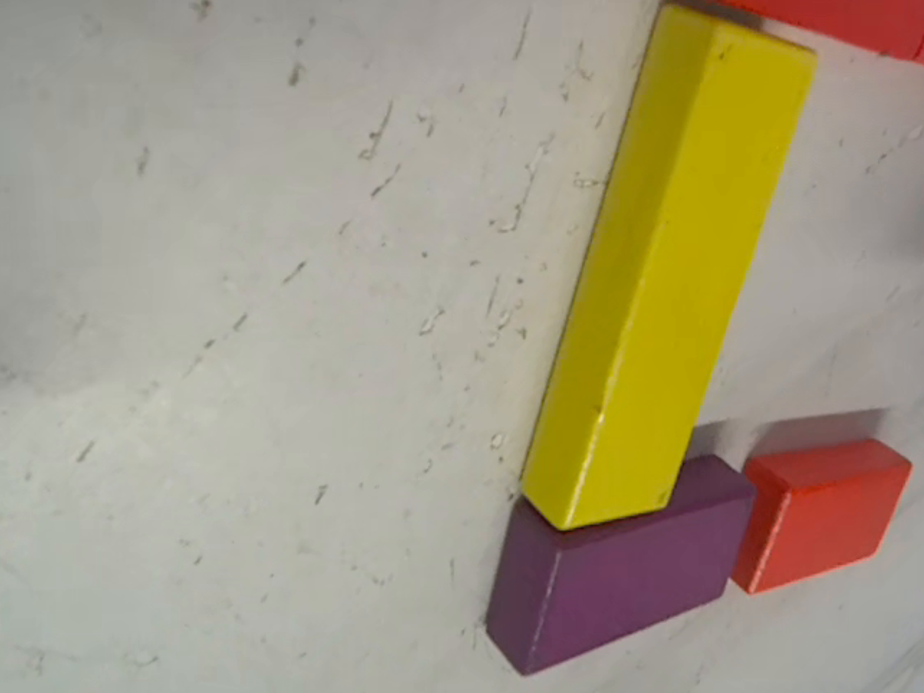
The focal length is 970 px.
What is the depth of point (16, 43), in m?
0.104
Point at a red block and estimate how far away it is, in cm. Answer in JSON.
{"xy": [824, 503], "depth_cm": 23.9}
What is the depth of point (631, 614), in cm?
20.1
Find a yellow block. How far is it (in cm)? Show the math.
Pixel: (709, 132)
Edge pixels: (592, 523), (740, 26)
Size in the image = sqrt((740 - 592)**2 + (523 - 26)**2) = 519 px
Physical size ~ 8.8 cm
Distance = focal length * physical size / size in the image = 970 * 8.8 / 519 = 16.4 cm
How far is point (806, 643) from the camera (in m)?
0.299
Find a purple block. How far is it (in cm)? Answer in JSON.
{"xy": [594, 583], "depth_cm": 18.9}
